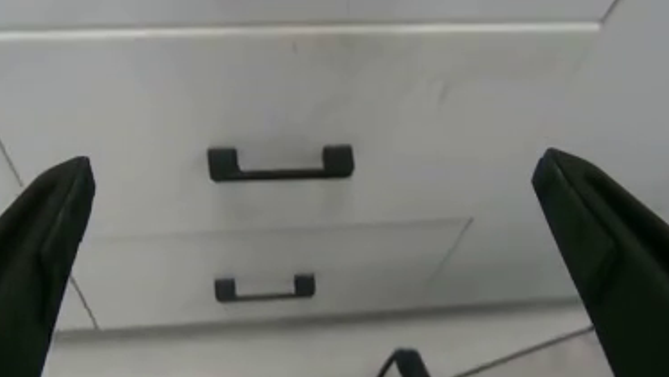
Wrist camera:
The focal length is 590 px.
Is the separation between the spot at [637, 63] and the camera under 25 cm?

no

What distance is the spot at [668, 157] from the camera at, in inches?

20.2 in

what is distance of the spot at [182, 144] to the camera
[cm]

39.8 cm

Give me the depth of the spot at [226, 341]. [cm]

73.6 cm

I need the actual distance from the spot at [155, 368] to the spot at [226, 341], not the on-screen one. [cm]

9.6 cm

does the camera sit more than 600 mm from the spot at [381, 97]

no

